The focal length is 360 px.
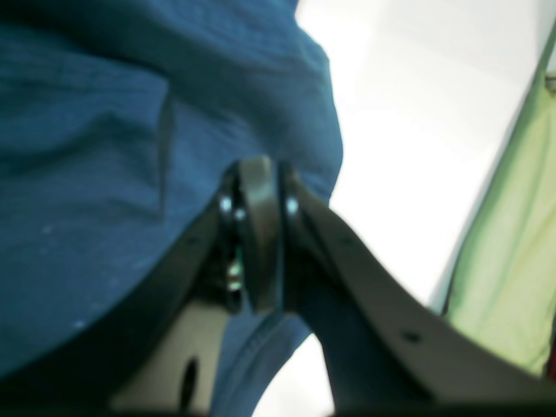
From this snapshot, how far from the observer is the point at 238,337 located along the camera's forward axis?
0.645ft

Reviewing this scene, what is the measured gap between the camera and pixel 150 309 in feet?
0.195

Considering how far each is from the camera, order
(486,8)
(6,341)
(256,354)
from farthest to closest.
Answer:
(486,8) > (256,354) > (6,341)

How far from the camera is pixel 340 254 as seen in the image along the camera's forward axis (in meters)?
0.074

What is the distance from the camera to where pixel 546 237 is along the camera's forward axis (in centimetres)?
33.2

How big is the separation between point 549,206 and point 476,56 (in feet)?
0.520

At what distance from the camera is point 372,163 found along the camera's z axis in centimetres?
23.4

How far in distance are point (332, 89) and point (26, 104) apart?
153mm

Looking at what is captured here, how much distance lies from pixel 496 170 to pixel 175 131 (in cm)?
26.2

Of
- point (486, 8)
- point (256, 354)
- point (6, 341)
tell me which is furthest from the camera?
point (486, 8)

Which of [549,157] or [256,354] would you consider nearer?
[256,354]

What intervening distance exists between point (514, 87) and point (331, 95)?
0.196 metres

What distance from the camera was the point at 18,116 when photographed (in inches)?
5.68

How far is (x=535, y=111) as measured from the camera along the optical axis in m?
0.314

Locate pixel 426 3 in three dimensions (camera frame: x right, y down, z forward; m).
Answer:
(0.101, -0.140, 0.249)

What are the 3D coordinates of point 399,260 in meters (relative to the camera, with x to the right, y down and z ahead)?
(0.085, 0.036, 0.252)

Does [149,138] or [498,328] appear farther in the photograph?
[498,328]

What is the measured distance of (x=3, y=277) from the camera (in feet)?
0.469

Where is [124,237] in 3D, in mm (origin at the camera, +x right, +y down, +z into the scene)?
(-70, 13, 163)

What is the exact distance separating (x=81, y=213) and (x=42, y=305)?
4.2cm

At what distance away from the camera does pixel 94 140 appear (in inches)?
6.12

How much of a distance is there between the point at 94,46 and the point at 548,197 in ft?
1.224

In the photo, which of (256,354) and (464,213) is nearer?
(256,354)
